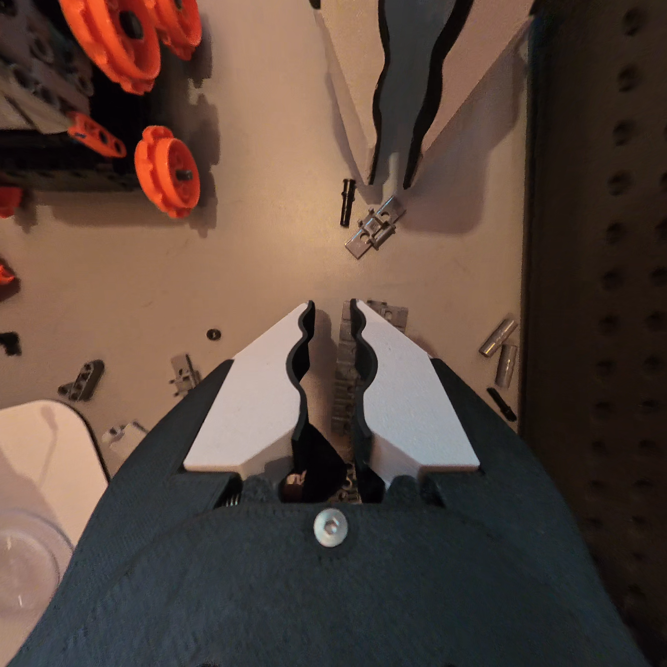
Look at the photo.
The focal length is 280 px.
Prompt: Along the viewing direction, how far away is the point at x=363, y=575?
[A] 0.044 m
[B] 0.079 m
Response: [A]

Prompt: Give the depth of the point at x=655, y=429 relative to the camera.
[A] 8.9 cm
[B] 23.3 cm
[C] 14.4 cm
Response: [C]

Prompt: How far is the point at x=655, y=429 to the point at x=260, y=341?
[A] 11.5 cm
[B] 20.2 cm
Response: [B]

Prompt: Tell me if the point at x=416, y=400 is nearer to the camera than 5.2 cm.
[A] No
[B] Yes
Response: [A]

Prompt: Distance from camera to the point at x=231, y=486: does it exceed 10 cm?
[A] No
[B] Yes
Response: [A]

